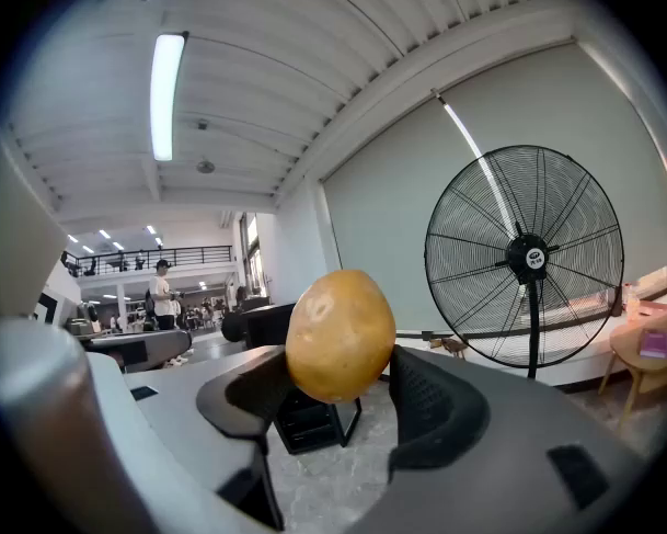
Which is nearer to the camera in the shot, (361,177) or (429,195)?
(429,195)

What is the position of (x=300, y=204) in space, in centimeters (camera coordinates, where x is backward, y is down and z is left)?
(-253.0, -99.4, 52.5)

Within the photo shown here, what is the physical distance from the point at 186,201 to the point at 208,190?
422 millimetres

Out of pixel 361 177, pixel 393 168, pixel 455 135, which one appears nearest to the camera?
pixel 455 135

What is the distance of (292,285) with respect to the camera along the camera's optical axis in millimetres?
2914

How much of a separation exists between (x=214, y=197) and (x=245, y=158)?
970mm

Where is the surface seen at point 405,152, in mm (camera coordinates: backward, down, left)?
(-1438, -1181, -743)

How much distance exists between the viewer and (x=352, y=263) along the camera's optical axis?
2140 millimetres

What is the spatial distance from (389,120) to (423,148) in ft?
1.877

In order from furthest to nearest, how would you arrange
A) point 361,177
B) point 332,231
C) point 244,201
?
point 244,201
point 332,231
point 361,177

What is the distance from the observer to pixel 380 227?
5.835ft

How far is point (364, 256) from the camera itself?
1.987 metres

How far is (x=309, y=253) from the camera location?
242.7 centimetres

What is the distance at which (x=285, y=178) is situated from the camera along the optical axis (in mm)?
2693

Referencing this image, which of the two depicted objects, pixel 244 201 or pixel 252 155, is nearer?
pixel 252 155

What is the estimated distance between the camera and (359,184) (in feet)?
6.335

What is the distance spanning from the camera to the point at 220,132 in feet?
4.656

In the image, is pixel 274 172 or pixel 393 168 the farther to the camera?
pixel 274 172

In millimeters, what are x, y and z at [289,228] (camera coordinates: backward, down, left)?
(-2867, -681, 780)

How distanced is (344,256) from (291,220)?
1.222 m

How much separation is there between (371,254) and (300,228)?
1.266m

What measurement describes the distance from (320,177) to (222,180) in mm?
1616

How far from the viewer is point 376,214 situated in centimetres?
180.4
